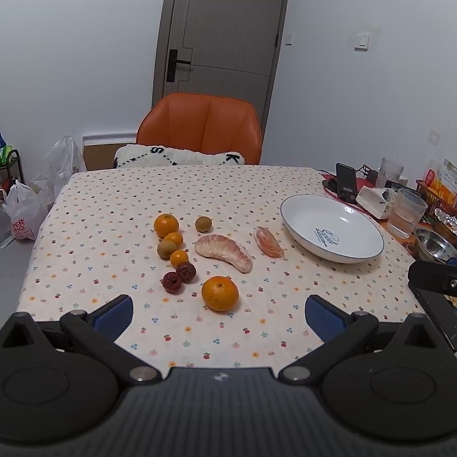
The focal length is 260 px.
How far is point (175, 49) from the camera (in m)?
1.397
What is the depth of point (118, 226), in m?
0.416
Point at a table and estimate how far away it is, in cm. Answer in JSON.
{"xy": [89, 225], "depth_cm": 40.6}
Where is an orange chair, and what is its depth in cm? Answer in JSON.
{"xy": [199, 130], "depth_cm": 96.4}
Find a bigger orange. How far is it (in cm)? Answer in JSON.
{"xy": [166, 225], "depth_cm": 39.1}
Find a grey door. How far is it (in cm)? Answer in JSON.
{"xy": [219, 49], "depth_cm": 148.0}
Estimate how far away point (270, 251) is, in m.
0.399
